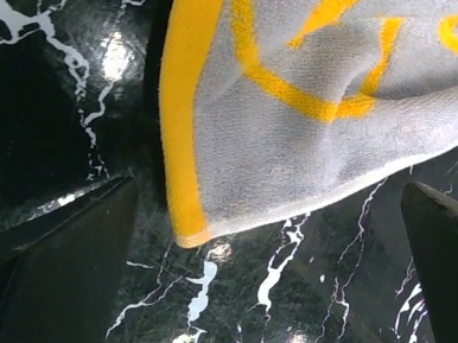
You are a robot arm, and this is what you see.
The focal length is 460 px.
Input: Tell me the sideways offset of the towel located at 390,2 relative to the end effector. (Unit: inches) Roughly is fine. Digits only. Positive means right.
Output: +2
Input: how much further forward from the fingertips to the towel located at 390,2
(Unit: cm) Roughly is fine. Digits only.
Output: 8
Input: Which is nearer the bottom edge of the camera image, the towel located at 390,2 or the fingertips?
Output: the fingertips
